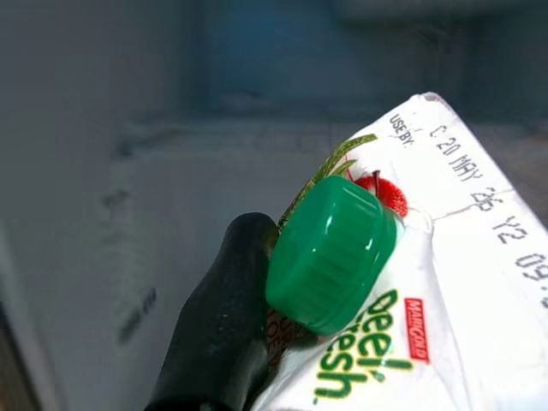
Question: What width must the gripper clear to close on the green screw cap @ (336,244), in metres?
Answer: 0.021 m.

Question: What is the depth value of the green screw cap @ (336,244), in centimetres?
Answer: 6.2 cm.

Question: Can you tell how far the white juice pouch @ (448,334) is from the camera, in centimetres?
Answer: 5.8 cm.

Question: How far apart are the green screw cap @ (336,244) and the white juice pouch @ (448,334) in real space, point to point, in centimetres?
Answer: 2.4 cm.

